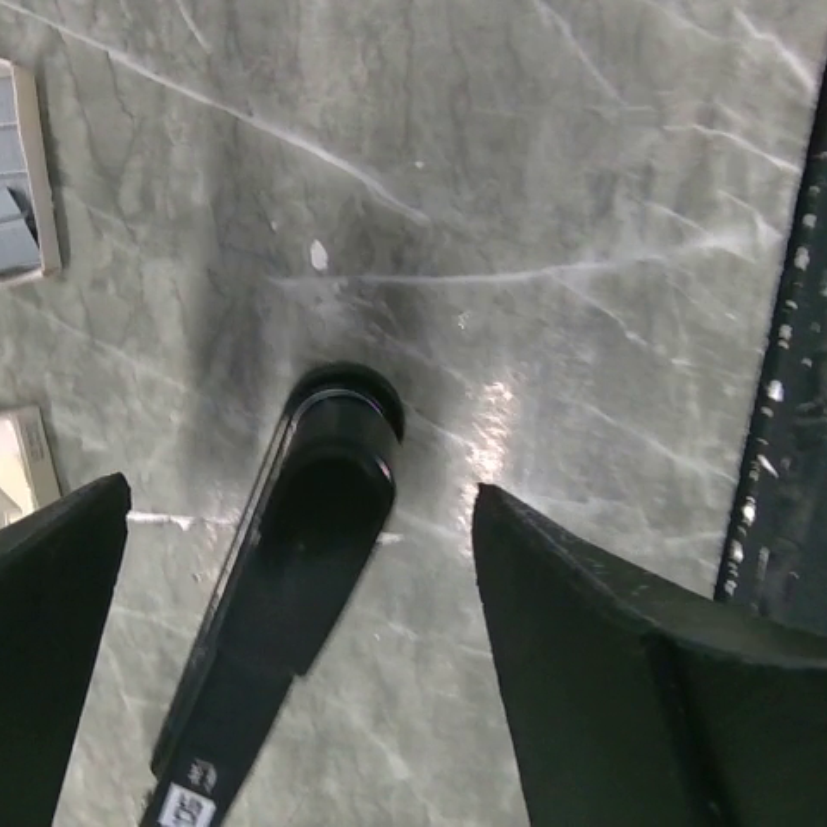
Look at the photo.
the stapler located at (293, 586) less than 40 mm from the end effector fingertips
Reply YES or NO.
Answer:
YES.
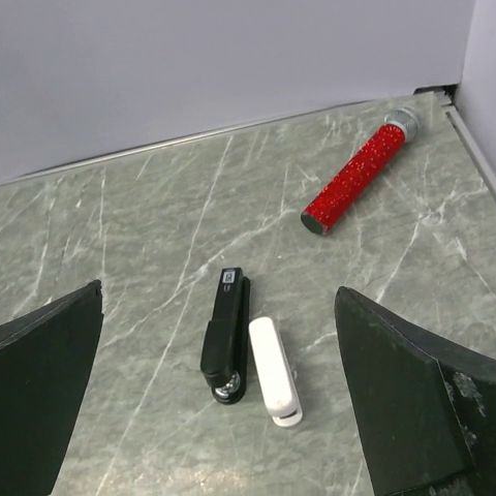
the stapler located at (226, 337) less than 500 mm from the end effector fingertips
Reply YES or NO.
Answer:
YES.
